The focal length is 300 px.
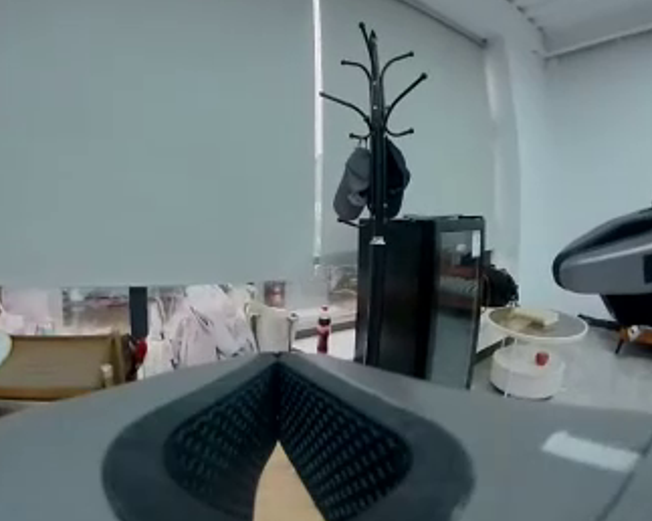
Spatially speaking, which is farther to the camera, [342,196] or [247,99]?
[247,99]

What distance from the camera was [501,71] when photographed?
7.301 ft

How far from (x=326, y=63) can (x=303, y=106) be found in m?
0.310

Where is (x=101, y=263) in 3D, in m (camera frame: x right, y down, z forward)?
(-0.888, 0.039, 1.036)

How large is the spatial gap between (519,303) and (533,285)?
0.334 m

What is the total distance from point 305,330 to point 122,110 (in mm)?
1435

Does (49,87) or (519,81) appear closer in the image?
(49,87)

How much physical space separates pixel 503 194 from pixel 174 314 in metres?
2.618

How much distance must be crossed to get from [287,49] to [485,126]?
1.865m

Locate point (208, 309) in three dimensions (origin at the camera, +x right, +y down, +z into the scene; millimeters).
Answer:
(-491, 221, 1245)

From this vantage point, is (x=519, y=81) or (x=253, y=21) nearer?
(x=253, y=21)

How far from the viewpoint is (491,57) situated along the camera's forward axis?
7.378 ft

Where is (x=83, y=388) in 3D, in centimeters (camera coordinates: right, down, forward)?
(-53.5, 31.7, 55.9)

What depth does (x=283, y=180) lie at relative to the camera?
1.415 meters

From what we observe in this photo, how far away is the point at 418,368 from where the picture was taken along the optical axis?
1192 mm

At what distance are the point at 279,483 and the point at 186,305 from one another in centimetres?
92.4

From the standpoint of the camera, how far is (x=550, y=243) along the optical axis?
281.3cm

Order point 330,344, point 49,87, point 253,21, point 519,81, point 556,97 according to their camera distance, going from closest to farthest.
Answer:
point 49,87 → point 253,21 → point 330,344 → point 519,81 → point 556,97

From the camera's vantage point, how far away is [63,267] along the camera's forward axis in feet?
3.127

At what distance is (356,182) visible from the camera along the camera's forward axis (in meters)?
1.082

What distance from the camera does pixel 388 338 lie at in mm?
1247

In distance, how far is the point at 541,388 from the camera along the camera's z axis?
5.440ft

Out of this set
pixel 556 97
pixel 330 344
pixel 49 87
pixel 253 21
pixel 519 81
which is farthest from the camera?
pixel 556 97
